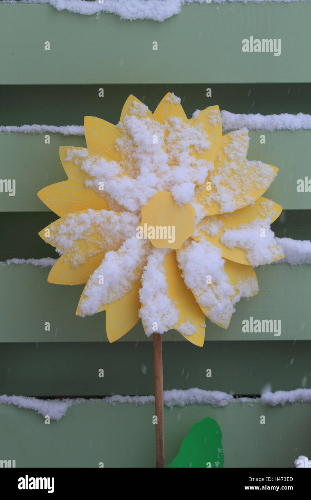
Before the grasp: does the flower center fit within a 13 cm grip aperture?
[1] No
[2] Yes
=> [2]
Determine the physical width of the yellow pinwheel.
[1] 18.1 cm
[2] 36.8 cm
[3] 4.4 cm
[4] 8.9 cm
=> [2]
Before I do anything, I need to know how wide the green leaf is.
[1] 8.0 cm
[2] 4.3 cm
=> [1]
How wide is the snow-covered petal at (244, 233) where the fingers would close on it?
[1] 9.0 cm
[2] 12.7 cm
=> [1]
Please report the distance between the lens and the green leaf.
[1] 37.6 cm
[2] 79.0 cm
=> [2]
